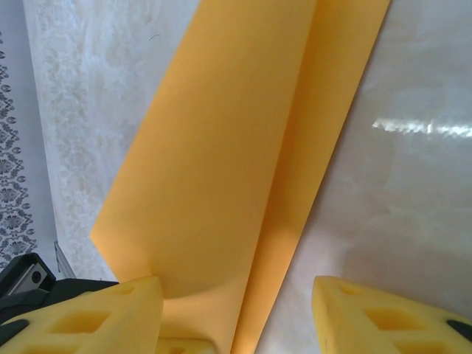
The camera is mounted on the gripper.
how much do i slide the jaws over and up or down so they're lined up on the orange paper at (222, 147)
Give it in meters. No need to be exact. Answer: left 0.00 m, up 0.04 m
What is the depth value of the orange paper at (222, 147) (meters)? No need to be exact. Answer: 0.09 m
